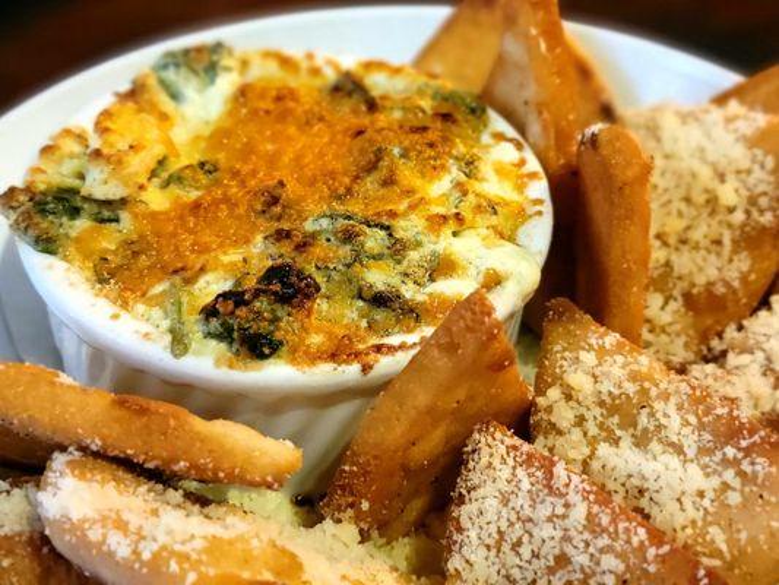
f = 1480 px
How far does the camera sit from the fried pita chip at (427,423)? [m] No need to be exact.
0.28
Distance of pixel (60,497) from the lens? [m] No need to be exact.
0.26
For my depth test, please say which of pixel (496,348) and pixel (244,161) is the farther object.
pixel (244,161)
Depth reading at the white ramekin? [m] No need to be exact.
0.29
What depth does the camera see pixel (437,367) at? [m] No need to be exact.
0.27
